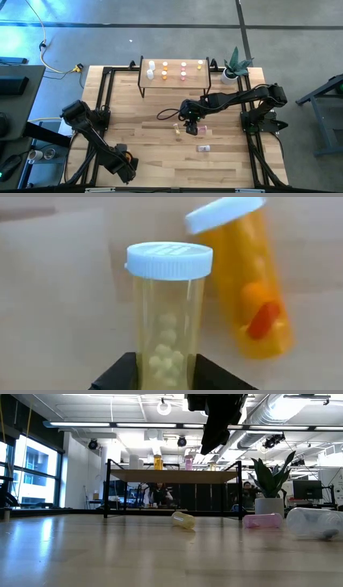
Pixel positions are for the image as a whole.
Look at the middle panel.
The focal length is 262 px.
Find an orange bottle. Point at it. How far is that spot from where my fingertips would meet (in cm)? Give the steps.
Where the fingertips would meet: pixel (167, 366), depth ≈ 11.0 cm
Orange bottle: pixel (250, 282), depth ≈ 10.3 cm
Forward = object depth − fingertip depth = 10.3 − 11.0 = -0.7 cm
Right of the fingertips ≈ 3.3 cm
Down from the fingertips ≈ -3.4 cm
Total distance = √(forward² + right² + down²) = √((-0.7)² + 3.3² + (-3.4)²) = 4.8 cm
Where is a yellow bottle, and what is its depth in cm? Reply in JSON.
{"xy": [165, 330], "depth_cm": 8.8}
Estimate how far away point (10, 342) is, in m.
0.169
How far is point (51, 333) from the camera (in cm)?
15.9
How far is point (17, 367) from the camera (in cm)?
17.5
